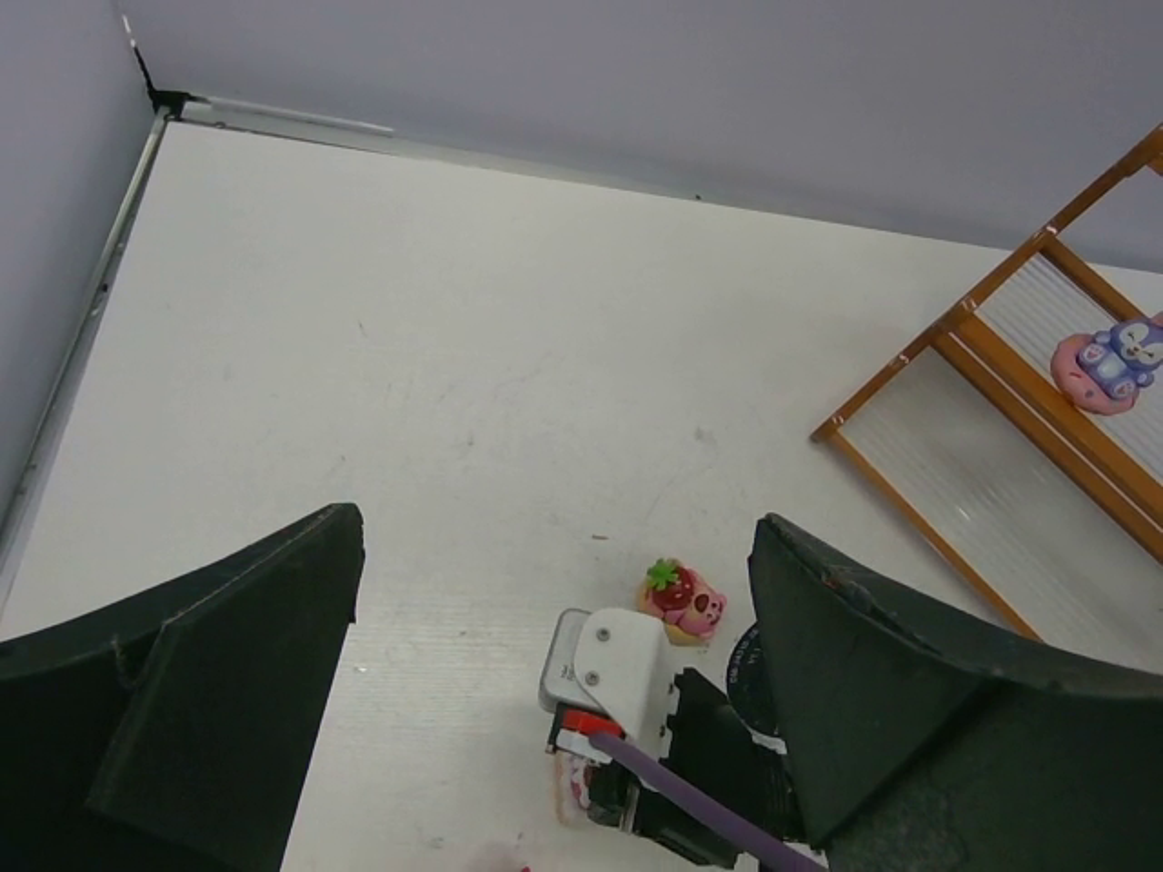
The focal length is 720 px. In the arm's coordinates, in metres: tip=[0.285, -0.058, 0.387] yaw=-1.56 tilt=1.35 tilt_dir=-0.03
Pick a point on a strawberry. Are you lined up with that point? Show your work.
Strawberry: at (667, 580)
Spot straight below the gripper: (463, 710)
Gap right in the image ≈ 0.129 m
Gap up in the image ≈ 0.084 m
Image right, in the arm's axes = (cos(yaw), sin(yaw)) = (cos(-1.56), sin(-1.56)) = (0.011, -1.000)
Image up, in the arm's axes = (-sin(yaw), cos(yaw)) = (1.000, 0.011)
Move = gap right × image right + gap up × image up = 0.129 × (0.011, -1.000) + 0.084 × (1.000, 0.011) = (0.085, -0.128) m
New position = tip + move = (0.285, -0.058) + (0.085, -0.128) = (0.370, -0.186) m
Distance to move = √(0.085² + (-0.128)²) = 0.154 m
Lined up (within 0.02 m)? 0.154 ≥ 0.02, so no
